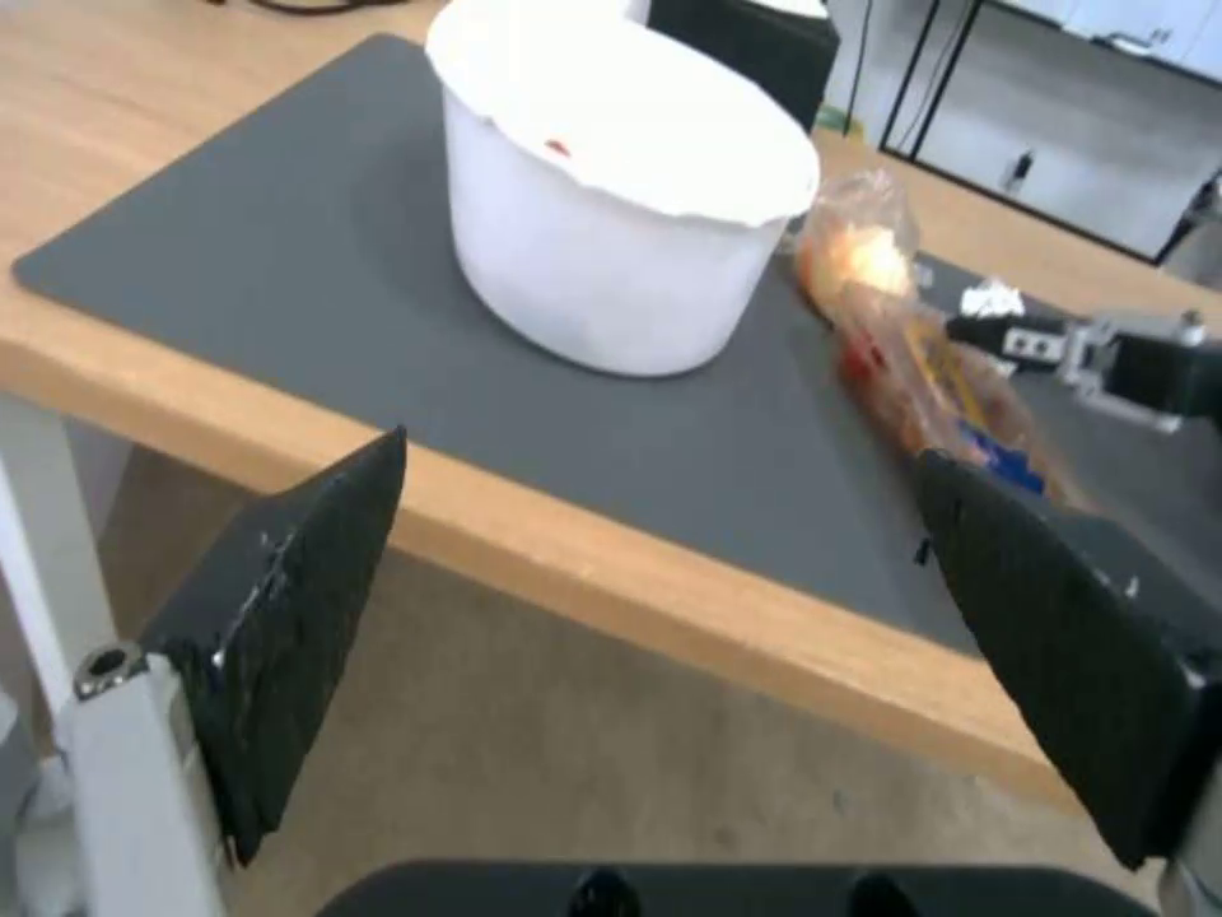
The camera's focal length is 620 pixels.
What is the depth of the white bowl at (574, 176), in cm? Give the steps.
Actual size ~ 17.3 cm
Endpoints: (445, 112), (761, 270)
Apparent size = sqrt((761 - 445)**2 + (270 - 112)**2) = 353 px
Distance from the camera = focal length * actual size / apparent size = 620 * 17.3 / 353 = 30.4 cm
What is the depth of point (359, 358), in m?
0.304
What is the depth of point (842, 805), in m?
1.107
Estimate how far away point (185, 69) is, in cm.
42.2
